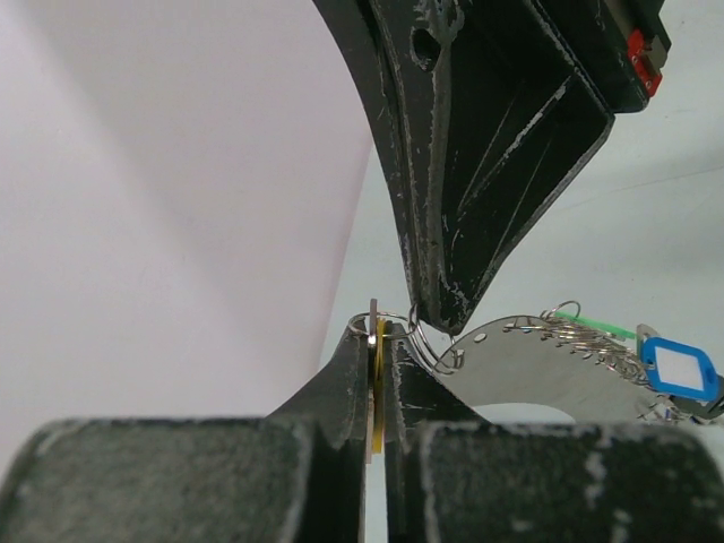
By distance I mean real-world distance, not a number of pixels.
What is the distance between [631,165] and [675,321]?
0.457ft

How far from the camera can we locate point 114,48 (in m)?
0.587

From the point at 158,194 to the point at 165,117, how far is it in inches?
3.83

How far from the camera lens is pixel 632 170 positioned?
39.4cm

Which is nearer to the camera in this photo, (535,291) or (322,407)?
(322,407)

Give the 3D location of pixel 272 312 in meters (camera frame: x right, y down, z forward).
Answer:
(-0.124, 0.058, 0.686)

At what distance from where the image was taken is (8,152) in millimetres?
532

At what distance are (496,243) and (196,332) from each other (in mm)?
552

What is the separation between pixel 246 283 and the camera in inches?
26.26

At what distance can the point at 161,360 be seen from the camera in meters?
0.607

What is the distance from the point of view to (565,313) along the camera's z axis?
1.341 ft

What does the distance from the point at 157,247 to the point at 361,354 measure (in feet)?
1.824

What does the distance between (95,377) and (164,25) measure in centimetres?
43.6

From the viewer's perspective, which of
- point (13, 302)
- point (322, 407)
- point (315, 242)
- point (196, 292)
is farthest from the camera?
point (315, 242)

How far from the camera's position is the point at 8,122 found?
20.99 inches

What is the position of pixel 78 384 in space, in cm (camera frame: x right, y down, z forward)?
(-31.9, 12.7, 56.1)

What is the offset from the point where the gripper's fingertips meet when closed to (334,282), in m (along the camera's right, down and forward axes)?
(-0.046, -0.003, 0.590)

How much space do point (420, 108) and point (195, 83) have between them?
0.597 metres

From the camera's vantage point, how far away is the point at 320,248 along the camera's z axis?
0.729m

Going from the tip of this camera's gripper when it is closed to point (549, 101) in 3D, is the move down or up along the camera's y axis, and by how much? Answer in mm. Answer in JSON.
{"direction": "up", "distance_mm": 68}

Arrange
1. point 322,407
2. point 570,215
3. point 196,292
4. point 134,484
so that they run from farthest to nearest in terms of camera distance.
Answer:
point 196,292, point 570,215, point 322,407, point 134,484

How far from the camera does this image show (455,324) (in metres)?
0.147

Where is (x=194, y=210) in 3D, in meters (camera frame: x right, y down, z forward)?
(-0.213, -0.077, 0.631)

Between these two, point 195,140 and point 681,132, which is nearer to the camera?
point 681,132

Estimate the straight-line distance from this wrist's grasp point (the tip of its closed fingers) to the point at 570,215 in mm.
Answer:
344

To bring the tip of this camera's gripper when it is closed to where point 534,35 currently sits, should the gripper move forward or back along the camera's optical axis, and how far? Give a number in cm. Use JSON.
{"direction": "back", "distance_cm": 3.0}

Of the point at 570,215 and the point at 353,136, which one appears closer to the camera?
the point at 570,215
